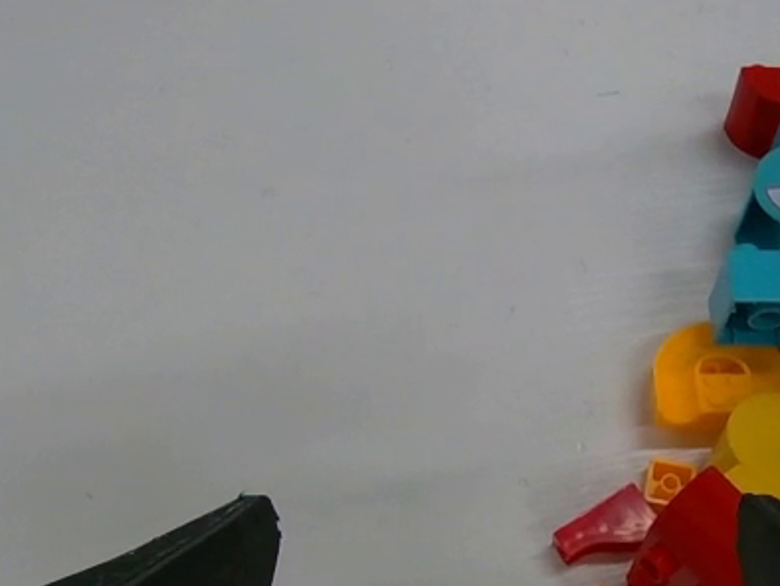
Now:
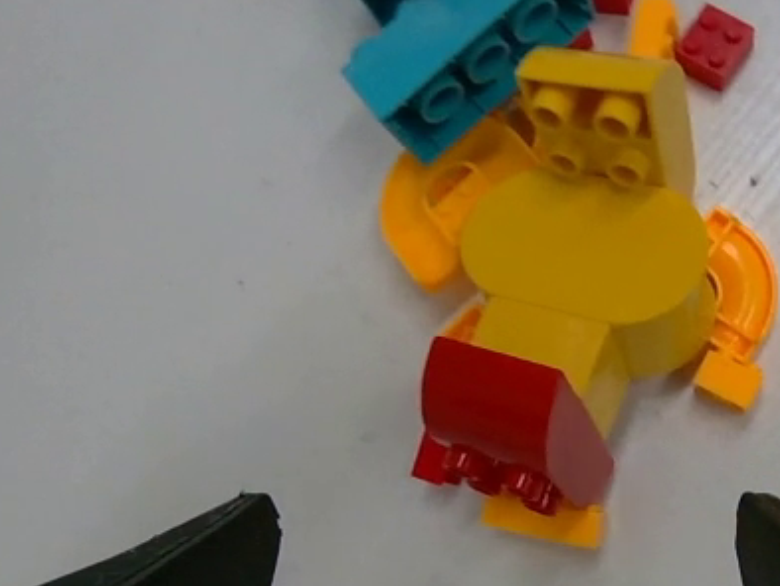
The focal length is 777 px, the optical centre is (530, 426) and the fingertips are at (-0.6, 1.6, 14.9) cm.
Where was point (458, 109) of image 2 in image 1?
[769, 330]
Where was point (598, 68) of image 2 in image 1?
out of view
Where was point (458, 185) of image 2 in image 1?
[730, 373]
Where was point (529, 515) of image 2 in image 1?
out of view
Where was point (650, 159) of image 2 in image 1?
out of view
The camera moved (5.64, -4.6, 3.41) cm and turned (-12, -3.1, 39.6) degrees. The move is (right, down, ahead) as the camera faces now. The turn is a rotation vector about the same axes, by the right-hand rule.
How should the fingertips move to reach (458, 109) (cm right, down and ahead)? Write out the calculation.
In image 1: (769, 330)
Lens distortion: small
With the camera's turn undone = (769, 330) rotated by (12, 3.1, -39.6) degrees = (647, 8)
Parallax in x = 647 − 458 = 189 px
Pixels from centre = 647 − 530 = 117 px
Depth = (focal length × move right − pixels from centre × move ahead) ÷ parallax = (777 × 5.64 − 117 × 3.41) ÷ 189 = (4382.28 − 398.97) ÷ 189 = 3983.31 ÷ 189 = 21.1 cm
Right of the camera = (x − centre x) × depth ÷ focal length = (458 − 530) × 21.1 ÷ 777 = -2.0 cm
Down from the camera = (y − centre y) × depth ÷ focal length = (109 − 426) × 21.1 ÷ 777 = -8.6 cm
Offset = (right, down, depth) − fingertips = (-2.0, -8.6, 21.1) − (-0.6, 1.6, 14.9) = (-1.4, -10.2, 6.2) cm
Between the fingers? no
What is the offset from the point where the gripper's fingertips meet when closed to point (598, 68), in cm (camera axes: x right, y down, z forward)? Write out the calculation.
In image 1: out of view, so can't triangulate
Depth by eye ≈ 16.2 cm
Right of the camera = (x − centre x) × depth ÷ focal length = (598 − 530) × 16.2 ÷ 777 = 1.4 cm
Down from the camera = (y − centre y) × depth ÷ focal length = (68 − 426) × 16.2 ÷ 777 = -7.5 cm
Offset = (right, down, depth) − fingertips = (1.4, -7.5, 16.2) − (-0.6, 1.6, 14.9) = (2.0, -9.1, 1.3) cm
Between the fingers? no
